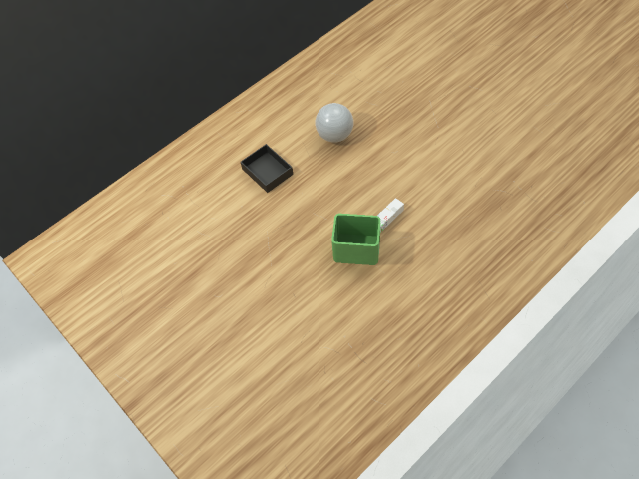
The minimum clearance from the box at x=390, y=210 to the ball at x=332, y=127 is 14.7 cm.
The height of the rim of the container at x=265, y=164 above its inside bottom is 1.9 cm.
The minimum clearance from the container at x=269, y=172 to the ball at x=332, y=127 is 7.6 cm.
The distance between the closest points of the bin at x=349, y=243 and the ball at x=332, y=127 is 17.1 cm.
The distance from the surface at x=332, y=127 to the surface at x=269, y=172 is 13.3 cm.
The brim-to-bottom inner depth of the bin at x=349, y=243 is 5.3 cm.
